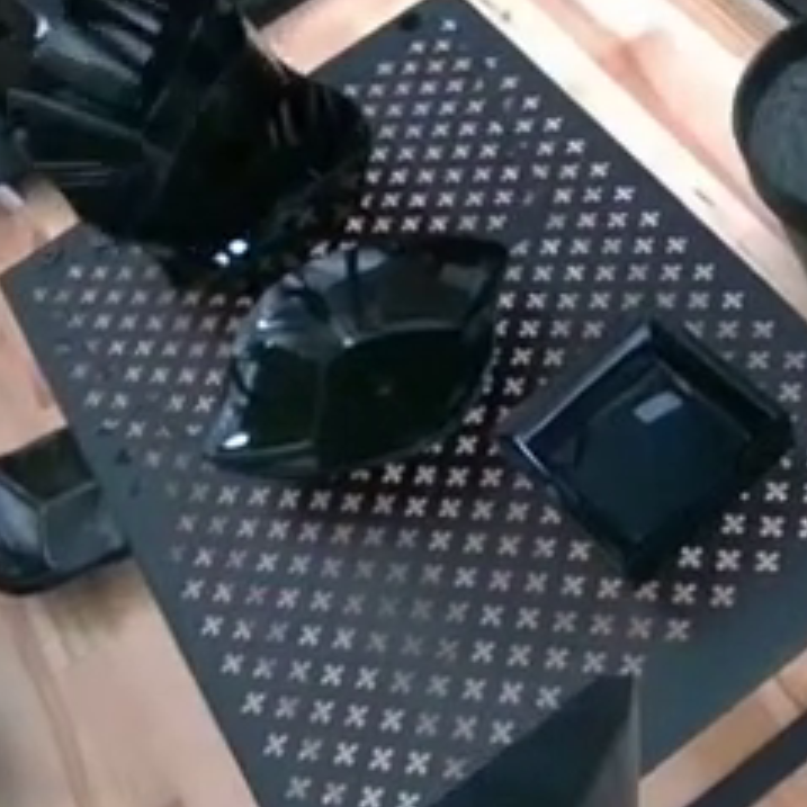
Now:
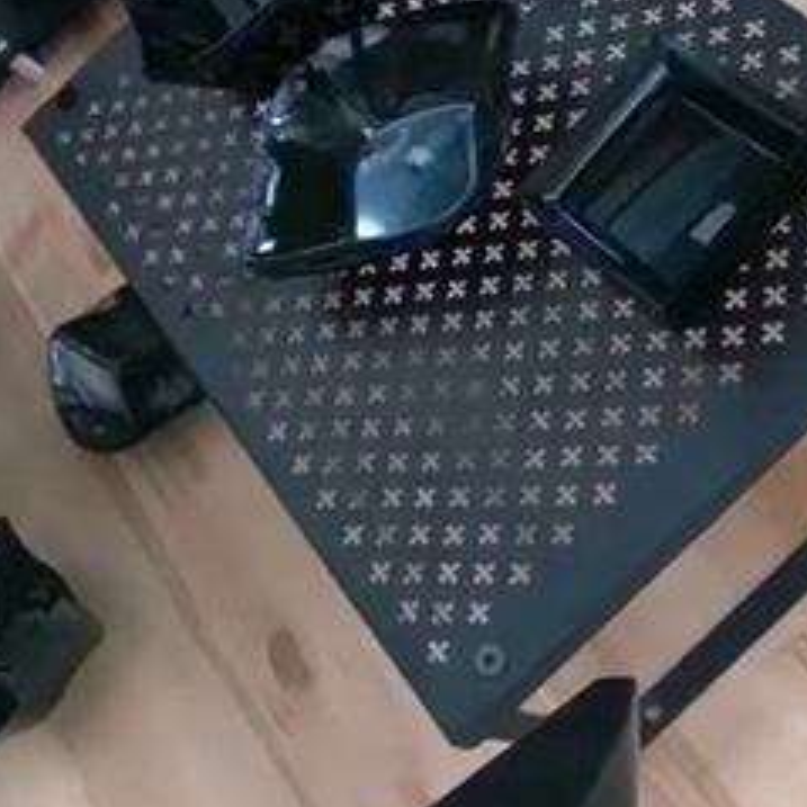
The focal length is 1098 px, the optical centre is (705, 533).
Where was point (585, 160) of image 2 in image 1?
[561, 407]
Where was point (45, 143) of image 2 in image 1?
[17, 295]
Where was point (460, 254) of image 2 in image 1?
[424, 473]
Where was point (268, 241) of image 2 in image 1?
[236, 437]
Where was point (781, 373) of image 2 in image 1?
[728, 635]
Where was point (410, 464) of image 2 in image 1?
[345, 678]
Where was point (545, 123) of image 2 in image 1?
[522, 357]
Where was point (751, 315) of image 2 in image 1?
[703, 575]
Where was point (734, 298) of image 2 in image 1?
[688, 557]
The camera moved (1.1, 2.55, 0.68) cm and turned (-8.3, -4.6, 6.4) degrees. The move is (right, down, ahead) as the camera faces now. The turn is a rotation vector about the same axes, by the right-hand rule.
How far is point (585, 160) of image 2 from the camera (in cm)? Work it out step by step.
Match in image 1: (561, 407)
Lens distortion: small
With the camera's turn undone = (561, 407) rotated by (8.3, 4.6, -6.4) degrees = (625, 256)
Disparity in y = 256 - 160 = 96 px
Pixels from centre = 256 - 533 = -277 px
Depth = (focal length * move down - pixels from centre * move ahead) / disparity = (1098 * 2.55 - (-277) * 0.68) / 96 = (2799.9 - (-188.36)) / 96 = 2988.26 / 96 = 31.1 cm
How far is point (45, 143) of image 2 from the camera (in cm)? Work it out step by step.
Match in image 1: (17, 295)
Lens distortion: too large to triangulate
Depth: about 41.7 cm
